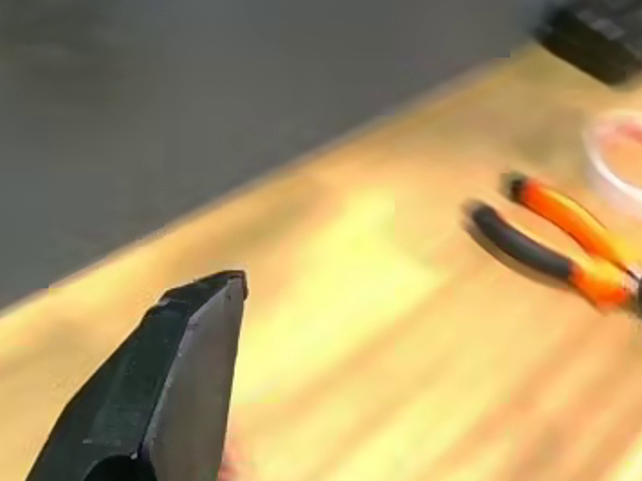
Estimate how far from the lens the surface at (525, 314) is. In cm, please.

34.5

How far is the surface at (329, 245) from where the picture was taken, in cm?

37.3

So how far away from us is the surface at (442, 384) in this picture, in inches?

12.4

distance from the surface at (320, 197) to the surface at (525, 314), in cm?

13.0

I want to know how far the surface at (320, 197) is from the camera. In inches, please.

15.7

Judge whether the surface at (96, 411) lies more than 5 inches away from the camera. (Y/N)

N

